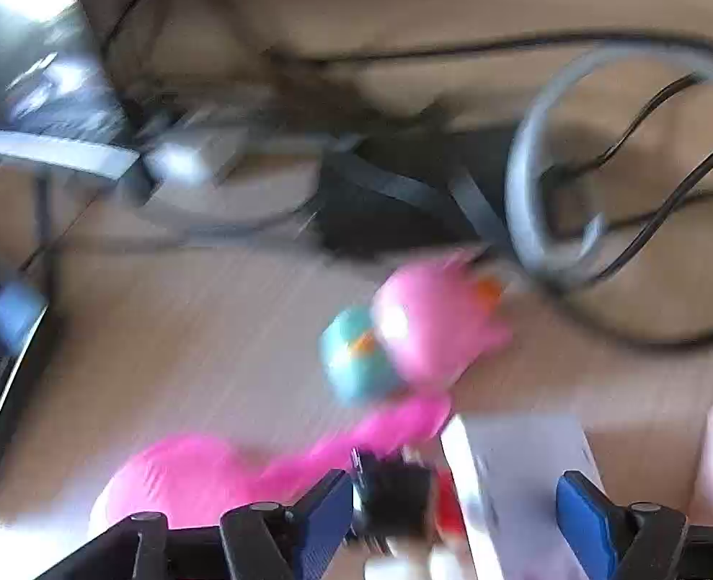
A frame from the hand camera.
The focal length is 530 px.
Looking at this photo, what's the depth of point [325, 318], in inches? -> 9.3
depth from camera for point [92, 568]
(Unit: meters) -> 0.070
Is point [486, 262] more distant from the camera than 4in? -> yes
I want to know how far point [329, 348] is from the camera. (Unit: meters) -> 0.203
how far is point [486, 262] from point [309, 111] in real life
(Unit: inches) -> 6.1
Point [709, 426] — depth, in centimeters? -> 15.5
